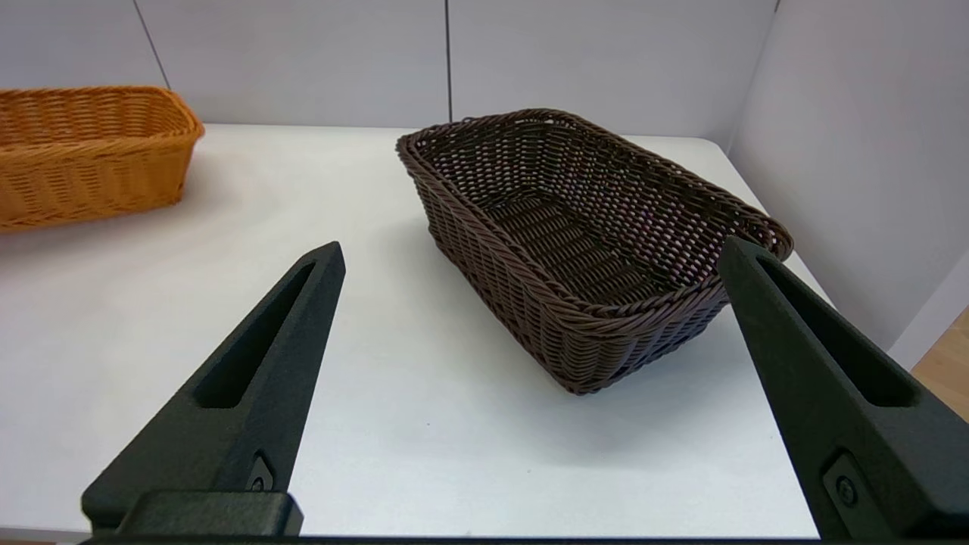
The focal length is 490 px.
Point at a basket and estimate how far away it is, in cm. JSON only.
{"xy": [580, 228], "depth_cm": 46.9}
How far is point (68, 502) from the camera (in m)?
0.27
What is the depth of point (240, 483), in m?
0.07
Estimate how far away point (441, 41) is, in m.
0.59
